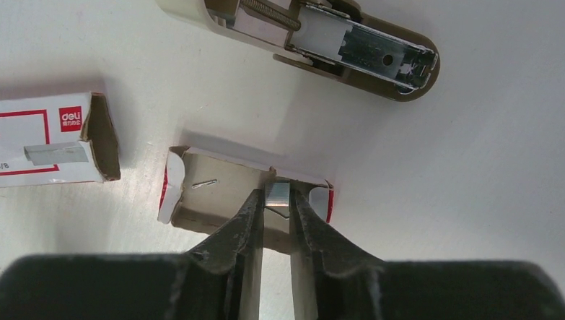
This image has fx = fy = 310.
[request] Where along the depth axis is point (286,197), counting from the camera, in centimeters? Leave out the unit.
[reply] 14.9
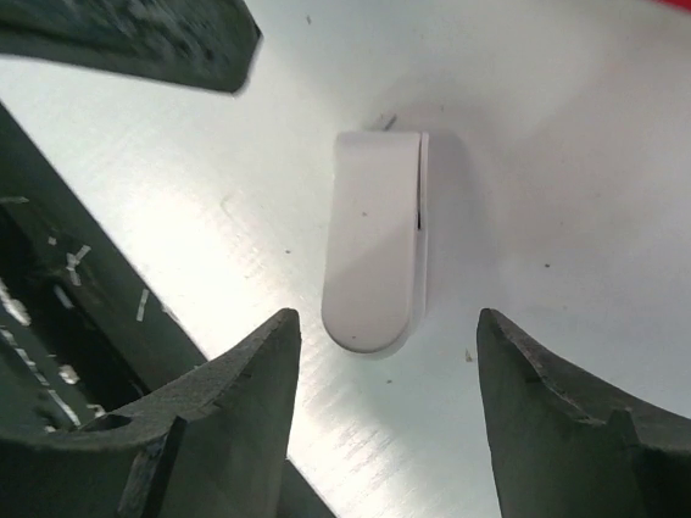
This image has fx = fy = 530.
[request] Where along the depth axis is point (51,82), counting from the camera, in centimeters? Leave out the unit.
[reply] 19.1
